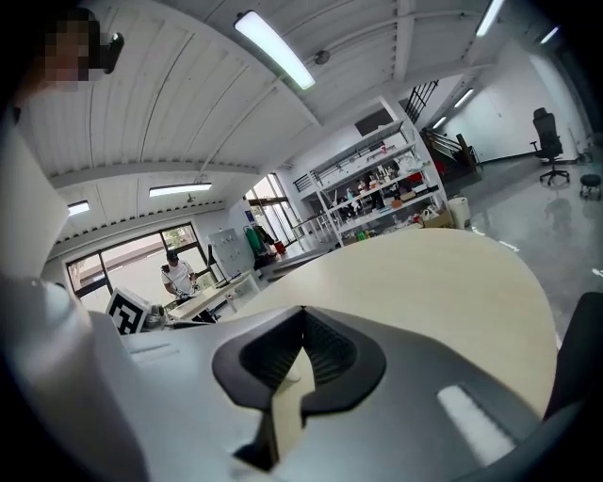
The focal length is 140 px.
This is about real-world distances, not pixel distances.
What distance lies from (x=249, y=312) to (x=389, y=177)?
2416 mm

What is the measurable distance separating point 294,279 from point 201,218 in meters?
4.058

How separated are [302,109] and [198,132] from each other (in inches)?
62.11

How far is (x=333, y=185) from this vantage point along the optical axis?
2.449 metres

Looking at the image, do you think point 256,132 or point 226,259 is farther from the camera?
point 226,259

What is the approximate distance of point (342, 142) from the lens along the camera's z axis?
579.2 centimetres

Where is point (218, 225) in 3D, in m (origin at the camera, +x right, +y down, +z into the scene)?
(-2.684, -0.356, 3.862)

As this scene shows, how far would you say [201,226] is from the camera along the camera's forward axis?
3.421m

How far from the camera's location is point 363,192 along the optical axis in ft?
7.030

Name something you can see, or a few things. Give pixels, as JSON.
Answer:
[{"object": "person", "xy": [175, 275]}]

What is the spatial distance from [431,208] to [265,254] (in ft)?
14.385

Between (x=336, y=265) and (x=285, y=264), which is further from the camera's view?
(x=285, y=264)

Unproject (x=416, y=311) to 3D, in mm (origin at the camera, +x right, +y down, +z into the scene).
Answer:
(227, 153, 231)

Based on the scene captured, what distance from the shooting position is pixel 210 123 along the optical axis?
4.631ft

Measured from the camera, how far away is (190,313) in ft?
3.106

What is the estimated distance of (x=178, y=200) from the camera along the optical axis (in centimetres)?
262.8

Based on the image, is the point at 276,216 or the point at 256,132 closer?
the point at 256,132

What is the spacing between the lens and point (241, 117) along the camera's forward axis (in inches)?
61.82
